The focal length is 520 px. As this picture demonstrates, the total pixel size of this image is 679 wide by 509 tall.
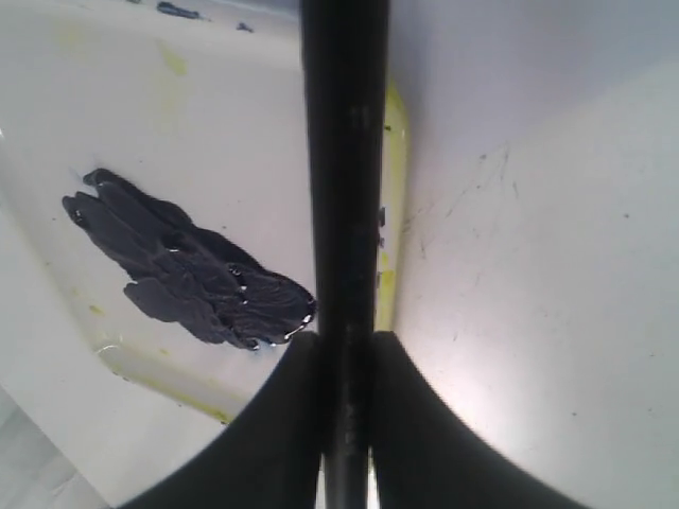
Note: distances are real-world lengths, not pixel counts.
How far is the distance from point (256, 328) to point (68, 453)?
58.8cm

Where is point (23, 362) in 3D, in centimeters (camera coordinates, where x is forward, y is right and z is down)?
(48.7, -29.0, 12.1)

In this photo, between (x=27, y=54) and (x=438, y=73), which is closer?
(x=438, y=73)

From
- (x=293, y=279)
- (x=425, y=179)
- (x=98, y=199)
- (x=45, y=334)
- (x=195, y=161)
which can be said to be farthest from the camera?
(x=45, y=334)

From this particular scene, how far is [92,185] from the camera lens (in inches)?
8.74

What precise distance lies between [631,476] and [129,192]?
22.2 centimetres

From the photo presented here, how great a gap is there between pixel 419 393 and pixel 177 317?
206 mm

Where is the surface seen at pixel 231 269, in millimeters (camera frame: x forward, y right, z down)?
(216, -44, 16)

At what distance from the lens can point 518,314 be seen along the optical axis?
167 millimetres

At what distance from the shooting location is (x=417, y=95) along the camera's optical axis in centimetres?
13.2

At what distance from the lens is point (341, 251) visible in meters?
0.091

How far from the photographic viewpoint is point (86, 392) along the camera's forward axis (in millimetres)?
456

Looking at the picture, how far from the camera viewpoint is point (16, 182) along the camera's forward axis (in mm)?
253

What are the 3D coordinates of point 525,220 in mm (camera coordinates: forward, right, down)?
(142, 51, -3)

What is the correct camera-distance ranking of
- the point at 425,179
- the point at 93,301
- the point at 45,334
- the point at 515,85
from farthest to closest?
the point at 45,334 → the point at 93,301 → the point at 425,179 → the point at 515,85

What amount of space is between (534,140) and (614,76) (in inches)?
0.87

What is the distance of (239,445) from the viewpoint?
0.074 meters

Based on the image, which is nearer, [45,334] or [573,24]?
[573,24]

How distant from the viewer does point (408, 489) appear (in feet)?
0.217

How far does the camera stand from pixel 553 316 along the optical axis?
0.161m

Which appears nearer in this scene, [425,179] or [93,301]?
[425,179]

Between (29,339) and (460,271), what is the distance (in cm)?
39.9

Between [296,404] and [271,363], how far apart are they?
0.184 meters
